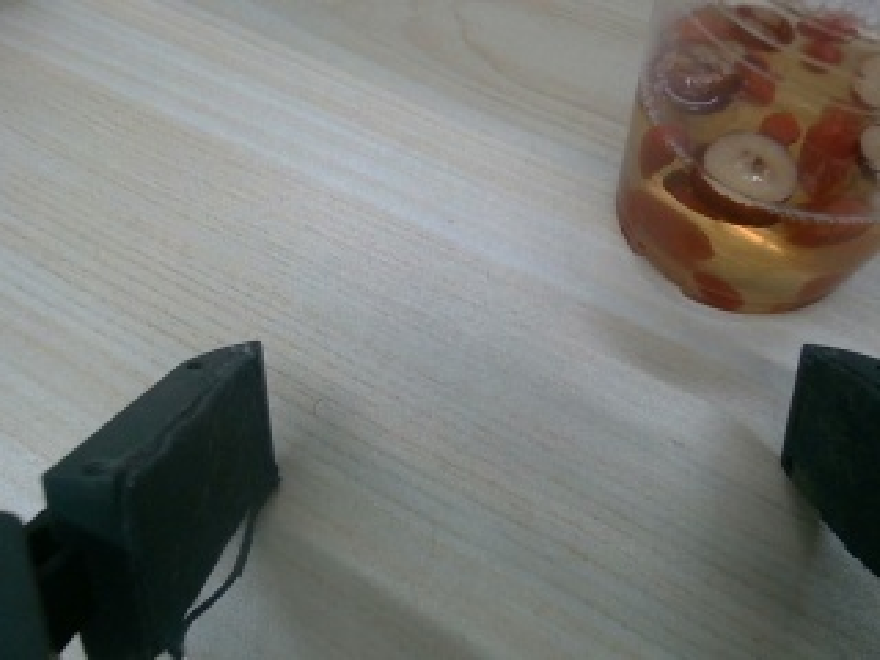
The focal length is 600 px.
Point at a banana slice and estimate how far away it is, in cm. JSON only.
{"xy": [746, 182], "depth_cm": 8.7}
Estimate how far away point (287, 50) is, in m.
0.149
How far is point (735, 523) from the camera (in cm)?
9.4
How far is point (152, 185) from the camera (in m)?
0.128
